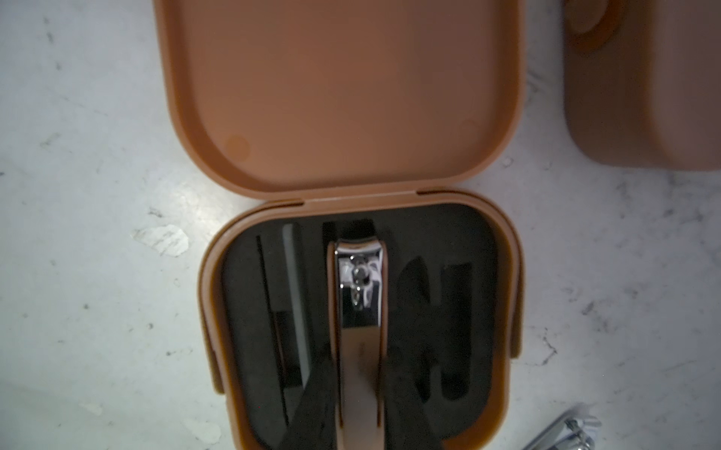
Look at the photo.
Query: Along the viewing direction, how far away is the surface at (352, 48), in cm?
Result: 7.8 centimetres.
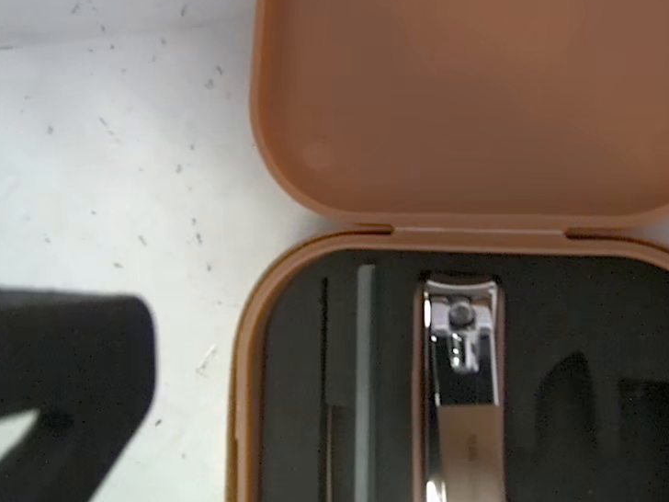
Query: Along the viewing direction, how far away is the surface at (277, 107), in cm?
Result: 14.7 centimetres.
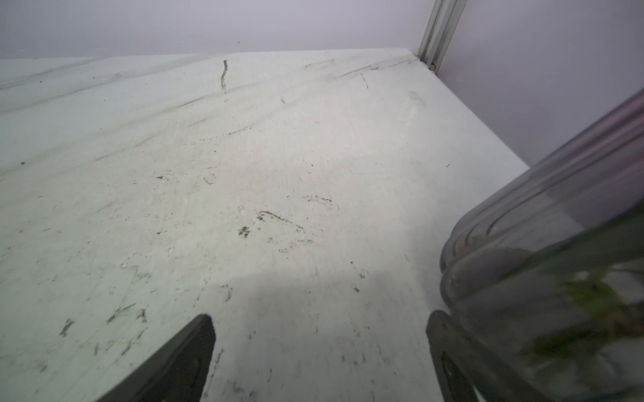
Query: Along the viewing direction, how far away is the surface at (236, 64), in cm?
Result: 29.8 centimetres.
